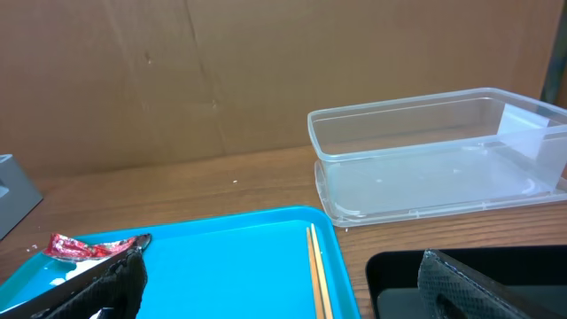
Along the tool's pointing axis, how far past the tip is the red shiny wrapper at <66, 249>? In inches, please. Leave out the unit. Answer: 8.3
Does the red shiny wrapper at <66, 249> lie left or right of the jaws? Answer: left
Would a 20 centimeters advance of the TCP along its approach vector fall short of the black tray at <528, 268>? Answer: no
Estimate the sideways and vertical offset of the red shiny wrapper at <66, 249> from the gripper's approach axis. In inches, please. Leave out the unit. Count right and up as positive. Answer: (-11.0, -7.4)
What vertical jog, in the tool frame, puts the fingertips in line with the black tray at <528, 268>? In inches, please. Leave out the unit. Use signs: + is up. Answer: -5.0
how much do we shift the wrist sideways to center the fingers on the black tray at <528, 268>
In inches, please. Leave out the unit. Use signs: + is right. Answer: 8.7
